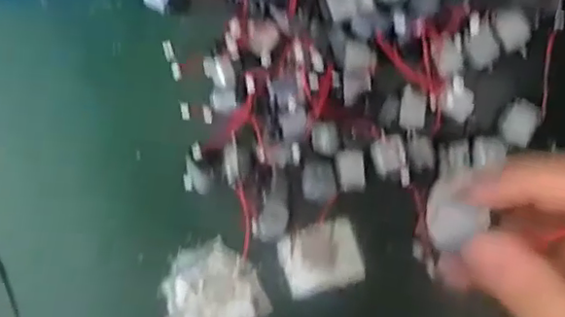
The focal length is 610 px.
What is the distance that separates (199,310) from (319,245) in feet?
0.284

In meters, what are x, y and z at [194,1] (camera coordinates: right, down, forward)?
(-0.055, -0.098, 0.378)

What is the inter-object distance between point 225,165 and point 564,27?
0.206 meters

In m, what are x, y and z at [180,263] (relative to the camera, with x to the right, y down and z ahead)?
(-0.065, 0.066, 0.380)

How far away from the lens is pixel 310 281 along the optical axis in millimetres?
372

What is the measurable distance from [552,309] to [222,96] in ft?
0.707

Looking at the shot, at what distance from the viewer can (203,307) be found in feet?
1.240

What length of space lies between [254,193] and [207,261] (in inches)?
2.28

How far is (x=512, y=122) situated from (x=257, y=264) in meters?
0.171

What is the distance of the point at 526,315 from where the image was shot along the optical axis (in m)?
0.219

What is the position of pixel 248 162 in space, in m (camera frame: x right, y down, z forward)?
(-0.021, 0.003, 0.364)

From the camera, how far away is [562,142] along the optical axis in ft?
1.163

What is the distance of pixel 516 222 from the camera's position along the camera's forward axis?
0.248 m

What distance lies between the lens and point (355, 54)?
0.351 m

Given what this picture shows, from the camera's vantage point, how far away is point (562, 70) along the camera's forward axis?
1.156 ft

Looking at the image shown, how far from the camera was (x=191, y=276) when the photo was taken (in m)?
0.379

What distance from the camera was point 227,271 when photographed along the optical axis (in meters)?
0.376
